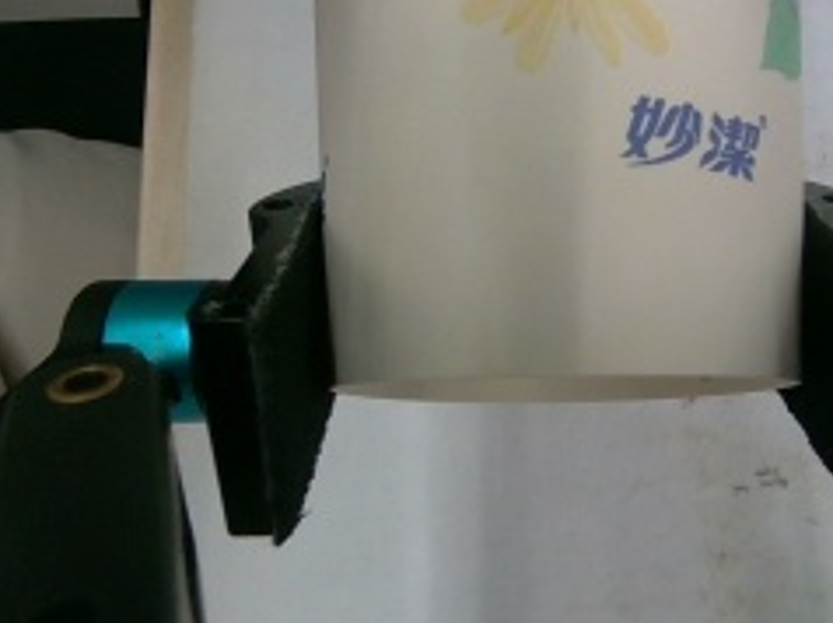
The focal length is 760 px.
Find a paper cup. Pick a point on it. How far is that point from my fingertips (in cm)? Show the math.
Where the fingertips would meet: at (549, 320), depth ≈ 11.2 cm
Paper cup: at (558, 15), depth ≈ 6.3 cm
Forward = object depth - fingertip depth = 6.3 - 11.2 = -4.9 cm
Right of the fingertips ≈ -0.3 cm
Down from the fingertips ≈ -2.8 cm
Straight-line distance = sqrt(forward^2 + right^2 + down^2) = sqrt((-4.9)^2 + (-0.3)^2 + (-2.8)^2) = 5.7 cm
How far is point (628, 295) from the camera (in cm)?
6.2
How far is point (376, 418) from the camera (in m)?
0.210
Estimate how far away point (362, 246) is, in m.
0.070
